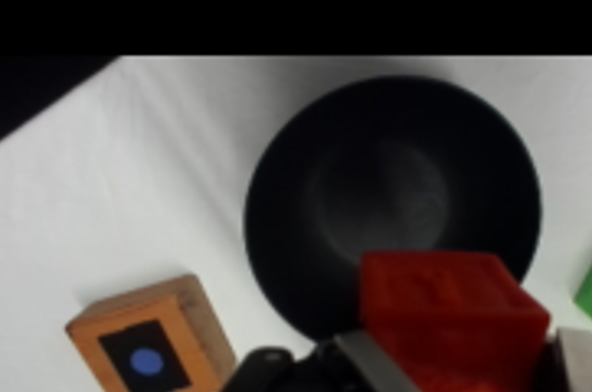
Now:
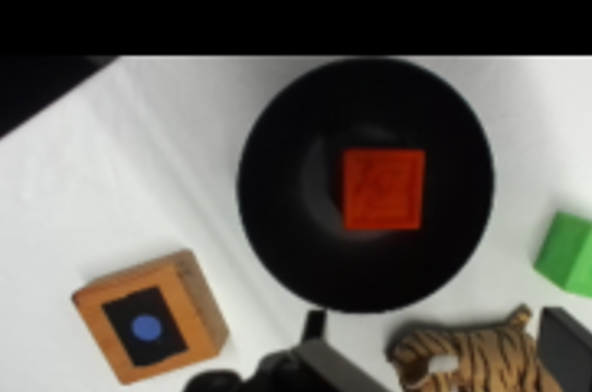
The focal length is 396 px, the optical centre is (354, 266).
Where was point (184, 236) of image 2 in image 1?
[188, 262]
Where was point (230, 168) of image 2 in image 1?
[238, 187]
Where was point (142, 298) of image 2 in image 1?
[141, 332]
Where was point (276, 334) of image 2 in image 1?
hidden
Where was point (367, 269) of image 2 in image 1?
hidden
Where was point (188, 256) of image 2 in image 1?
[192, 283]
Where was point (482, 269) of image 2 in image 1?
hidden
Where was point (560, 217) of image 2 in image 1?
out of view
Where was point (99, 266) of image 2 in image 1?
[97, 290]
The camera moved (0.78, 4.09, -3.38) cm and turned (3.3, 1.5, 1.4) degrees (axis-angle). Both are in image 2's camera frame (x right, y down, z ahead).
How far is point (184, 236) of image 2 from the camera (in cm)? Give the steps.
Same point in image 1: (188, 262)
Lens distortion: small
With the camera's turn undone = (188, 262) rotated by (-3.3, -1.5, -1.4) degrees = (176, 289)
Disparity in y = 289 − 236 = 53 px
Pixels from centre = 289 − 266 = 23 px
Depth = (focal length × move down − pixels from centre × move ahead) ÷ disparity = (396 × 4.09 − 23 × (-3.38)) ÷ 53 = (1619.64 − (-77.74)) ÷ 53 = 1697.38 ÷ 53 = 32.0 cm
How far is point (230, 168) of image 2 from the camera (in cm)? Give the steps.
Same point in image 1: (238, 187)
Lens distortion: small
With the camera's turn undone = (238, 187) rotated by (-3.3, -1.5, -1.4) degrees = (226, 213)
Disparity in y = 213 − 168 = 45 px
Pixels from centre = 213 − 266 = -53 px
Depth = (focal length × move down − pixels from centre × move ahead) ÷ disparity = (396 × 4.09 − (-53) × (-3.38)) ÷ 45 = (1619.64 − 179.14) ÷ 45 = 1440.5 ÷ 45 = 32.0 cm
